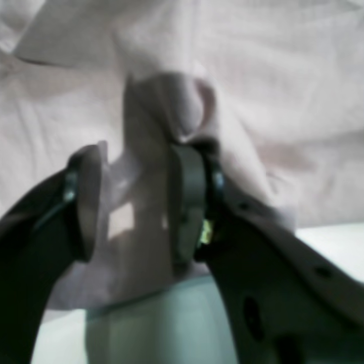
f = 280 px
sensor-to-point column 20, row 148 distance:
129 mm
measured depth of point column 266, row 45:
141 mm
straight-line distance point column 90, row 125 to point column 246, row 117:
74 mm
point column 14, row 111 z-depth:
131 mm
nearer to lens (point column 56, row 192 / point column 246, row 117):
point column 56, row 192
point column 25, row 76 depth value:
131 mm
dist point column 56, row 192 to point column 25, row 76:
84 mm
